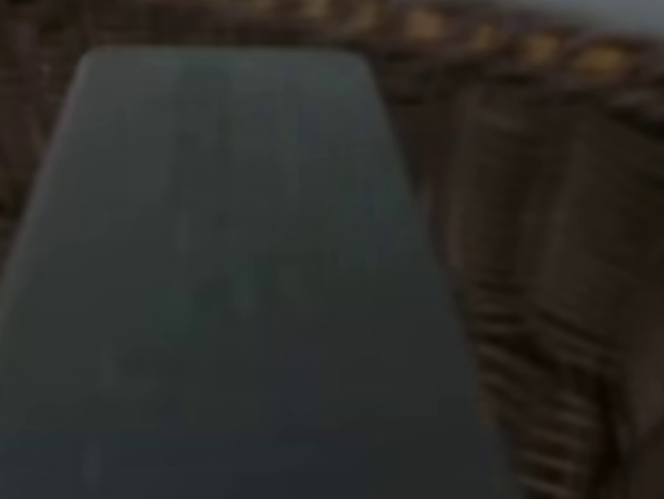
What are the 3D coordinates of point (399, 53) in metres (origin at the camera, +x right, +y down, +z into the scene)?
(0.013, -0.039, 0.305)

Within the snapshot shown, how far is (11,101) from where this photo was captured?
37.8 centimetres

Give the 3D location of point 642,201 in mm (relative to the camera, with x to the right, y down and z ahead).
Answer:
(62, -10, 317)

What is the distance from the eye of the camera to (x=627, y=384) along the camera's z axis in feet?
1.172

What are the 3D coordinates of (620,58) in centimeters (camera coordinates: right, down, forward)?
(5.3, -3.6, 29.2)

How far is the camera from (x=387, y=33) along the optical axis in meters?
0.303

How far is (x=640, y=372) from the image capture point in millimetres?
350

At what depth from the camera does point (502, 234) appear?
35.0 cm

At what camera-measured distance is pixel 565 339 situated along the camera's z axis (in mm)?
365

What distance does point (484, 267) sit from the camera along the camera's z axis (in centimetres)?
36.2

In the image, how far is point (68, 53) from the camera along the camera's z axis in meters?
0.349

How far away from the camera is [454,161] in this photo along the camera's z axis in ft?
1.093
